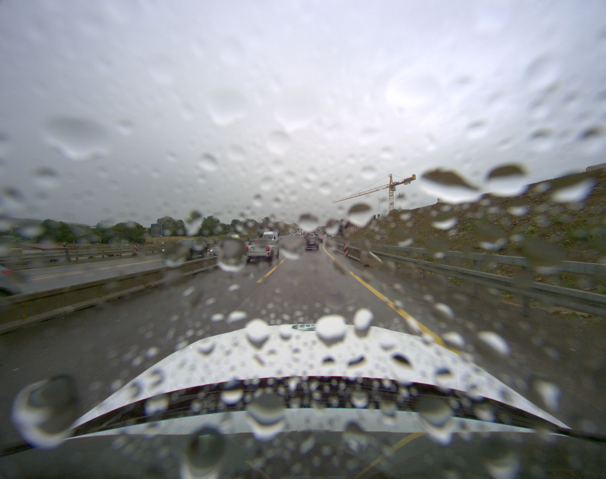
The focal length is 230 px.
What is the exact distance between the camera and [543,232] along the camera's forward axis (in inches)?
393

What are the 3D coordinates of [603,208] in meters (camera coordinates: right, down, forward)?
(11.97, -1.19, 9.17)

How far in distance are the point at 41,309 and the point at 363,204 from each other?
15562mm

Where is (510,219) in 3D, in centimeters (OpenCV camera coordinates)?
(1154, -106, 1290)

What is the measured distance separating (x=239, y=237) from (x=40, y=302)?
9.80 m

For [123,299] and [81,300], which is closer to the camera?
[81,300]

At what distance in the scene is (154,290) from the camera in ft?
24.2

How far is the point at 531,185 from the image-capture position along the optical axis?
15205 millimetres

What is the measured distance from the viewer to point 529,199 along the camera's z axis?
43.6 feet

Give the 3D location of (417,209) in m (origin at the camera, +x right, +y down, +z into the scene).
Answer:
(14.34, -3.71, 29.44)

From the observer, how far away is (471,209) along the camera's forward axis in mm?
18054

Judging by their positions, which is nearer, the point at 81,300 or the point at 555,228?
the point at 81,300

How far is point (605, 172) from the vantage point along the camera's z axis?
11.2 metres

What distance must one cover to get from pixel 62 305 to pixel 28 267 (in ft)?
3.95

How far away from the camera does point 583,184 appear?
37.7 ft

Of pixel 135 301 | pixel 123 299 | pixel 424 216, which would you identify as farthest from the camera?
pixel 424 216

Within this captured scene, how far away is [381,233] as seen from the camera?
1175 inches

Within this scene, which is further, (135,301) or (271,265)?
(271,265)

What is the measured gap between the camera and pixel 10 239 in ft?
59.2

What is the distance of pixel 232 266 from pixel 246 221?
2799 millimetres

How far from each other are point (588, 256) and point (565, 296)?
6.08 m

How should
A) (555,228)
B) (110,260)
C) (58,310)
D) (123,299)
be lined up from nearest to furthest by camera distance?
1. (58,310)
2. (123,299)
3. (555,228)
4. (110,260)

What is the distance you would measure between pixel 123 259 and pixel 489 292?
24.8 metres
